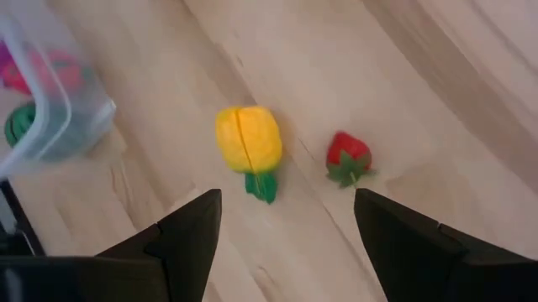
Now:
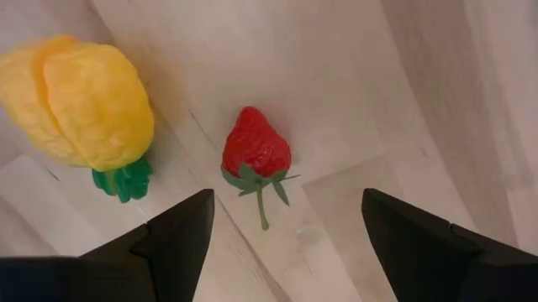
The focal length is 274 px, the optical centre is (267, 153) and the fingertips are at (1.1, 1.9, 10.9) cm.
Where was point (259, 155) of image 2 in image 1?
[350, 147]
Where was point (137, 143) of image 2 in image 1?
[275, 153]
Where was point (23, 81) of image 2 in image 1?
[231, 121]
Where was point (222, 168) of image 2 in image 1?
[327, 163]
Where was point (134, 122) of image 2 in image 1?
[274, 141]
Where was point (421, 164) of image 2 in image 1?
[473, 156]
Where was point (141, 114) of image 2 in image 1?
[277, 139]
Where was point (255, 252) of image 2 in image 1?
[354, 250]
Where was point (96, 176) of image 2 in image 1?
[248, 180]
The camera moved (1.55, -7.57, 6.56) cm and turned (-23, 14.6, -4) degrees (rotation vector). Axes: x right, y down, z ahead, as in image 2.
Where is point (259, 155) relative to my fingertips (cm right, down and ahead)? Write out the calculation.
Match in image 1: (350, 147)
Lens distortion: small
Corrected for the turn = (350, 147) rotated by (23, -14.6, 4) degrees = (285, 36)
Shift in y = 36 − 155 = -119 px
Pixels from centre = 36 − 153 = -117 px
Depth = (focal length × move down − pixels from centre × move ahead) / shift = (274 × (-7.57) − (-117) × 6.56) / (-119) = (-2074.18 − (-767.52)) / (-119) = -1306.66 / (-119) = 11.0 cm
Right of the camera = (x − centre x) × depth / focal length = (259 − 267) × 11.0 / 274 = -0.3 cm
Down from the camera = (y − centre y) × depth / focal length = (155 − 153) × 11.0 / 274 = 0.1 cm
From the fingertips = (right, down, depth) − fingertips = (-0.3, 0.1, 11.0) − (1.1, 1.9, 10.9) = (-1.4, -1.8, 0.1) cm
Between the fingers? maybe
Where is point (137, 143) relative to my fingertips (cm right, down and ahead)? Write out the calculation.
Match in image 1: (275, 153)
Lens distortion: small
Corrected for the turn = (275, 153) rotated by (23, -14.6, 4) degrees = (205, 32)
Shift in y = 32 − 143 = -111 px
Pixels from centre = 32 − 153 = -121 px
Depth = (focal length × move down − pixels from centre × move ahead) / shift = (274 × (-7.57) − (-121) × 6.56) / (-111) = (-2074.18 − (-793.76)) / (-111) = -1280.42 / (-111) = 11.5 cm
Right of the camera = (x − centre x) × depth / focal length = (137 − 267) × 11.5 / 274 = -5.5 cm
Down from the camera = (y − centre y) × depth / focal length = (143 − 153) × 11.5 / 274 = -0.4 cm
From the fingertips = (right, down, depth) − fingertips = (-5.5, -0.4, 11.5) − (1.1, 1.9, 10.9) = (-6.6, -2.3, 0.6) cm
Between the fingers? no
